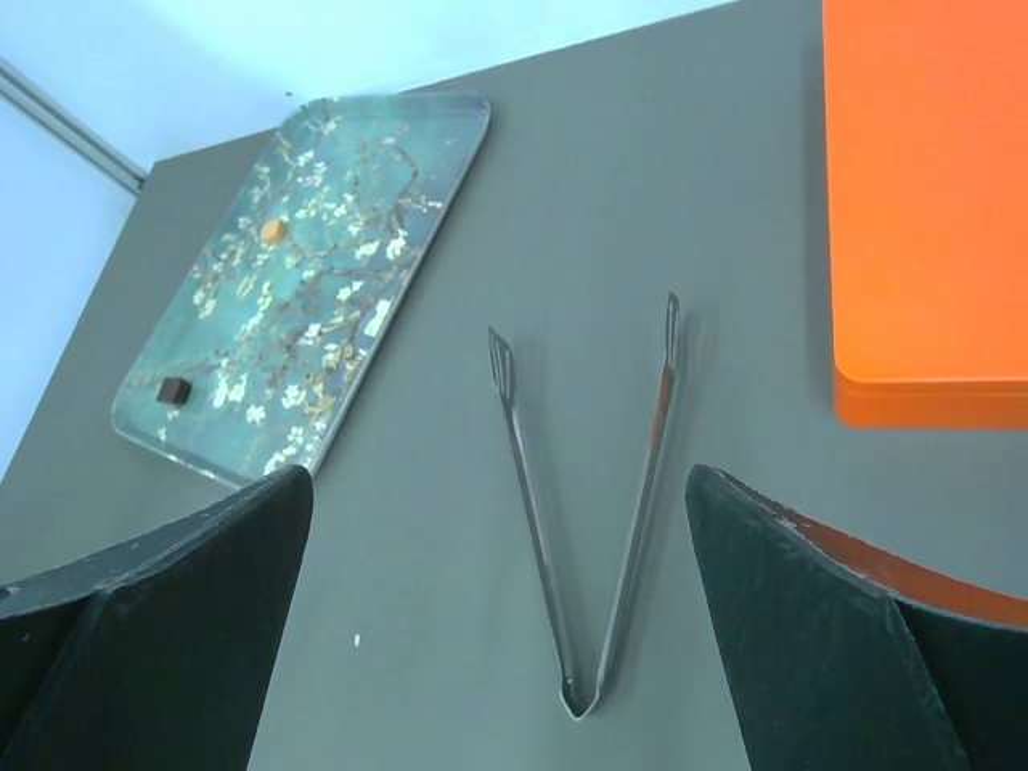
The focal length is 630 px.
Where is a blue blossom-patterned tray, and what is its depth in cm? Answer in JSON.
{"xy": [273, 328], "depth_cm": 62.3}
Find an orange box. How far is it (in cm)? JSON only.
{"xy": [926, 79], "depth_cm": 37.7}
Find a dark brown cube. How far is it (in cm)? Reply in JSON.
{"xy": [177, 389], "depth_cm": 62.2}
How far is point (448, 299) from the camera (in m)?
0.55
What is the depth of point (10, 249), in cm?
79.1
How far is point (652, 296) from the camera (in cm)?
47.1
